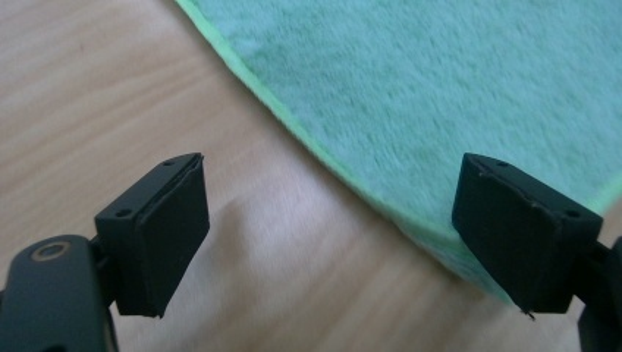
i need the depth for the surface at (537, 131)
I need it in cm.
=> Depth: 12.7cm.
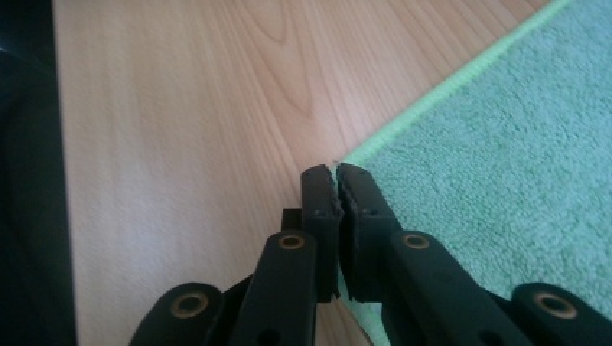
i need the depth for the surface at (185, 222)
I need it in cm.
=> Depth: 11.6cm.
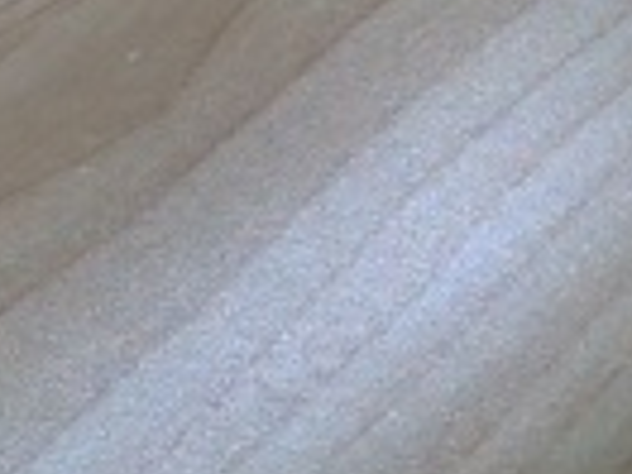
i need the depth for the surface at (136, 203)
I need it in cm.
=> Depth: 10.9cm.
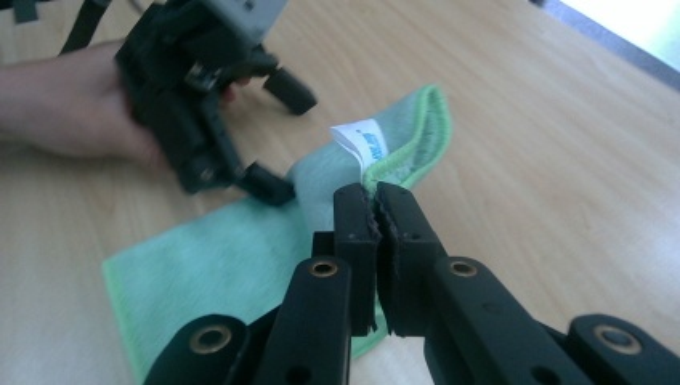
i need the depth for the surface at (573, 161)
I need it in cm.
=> Depth: 28.6cm.
